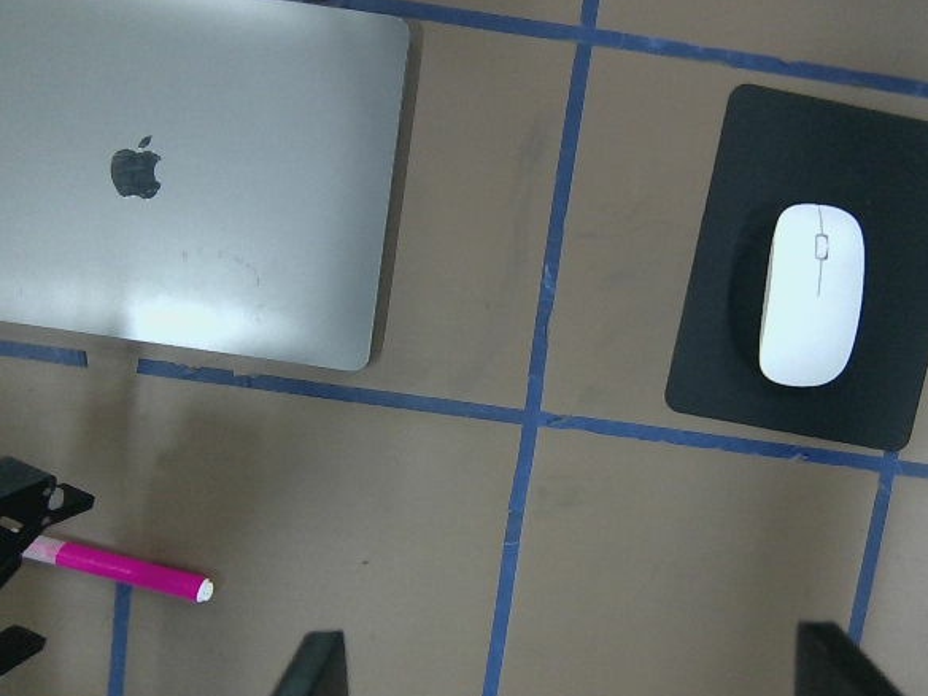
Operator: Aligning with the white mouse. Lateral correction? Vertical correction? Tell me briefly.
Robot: Move 0.171 m to the right and 0.106 m up to align with the white mouse.
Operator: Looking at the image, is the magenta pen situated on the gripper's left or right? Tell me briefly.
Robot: The magenta pen? left.
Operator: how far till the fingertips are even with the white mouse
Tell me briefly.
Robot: Looks like 0.292 m.
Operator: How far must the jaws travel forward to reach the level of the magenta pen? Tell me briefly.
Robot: The magenta pen: 0.300 m.
